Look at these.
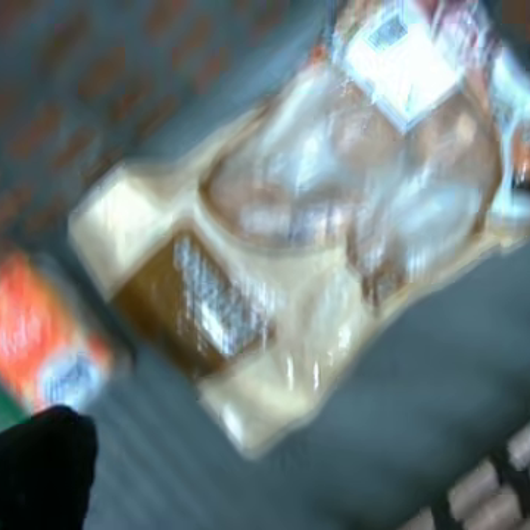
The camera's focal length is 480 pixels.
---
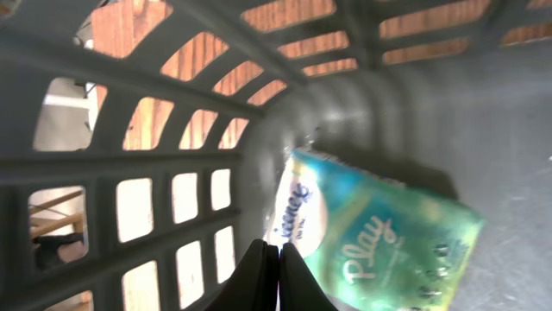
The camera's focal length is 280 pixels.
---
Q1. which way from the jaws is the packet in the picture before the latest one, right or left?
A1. left

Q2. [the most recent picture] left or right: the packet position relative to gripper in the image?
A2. right

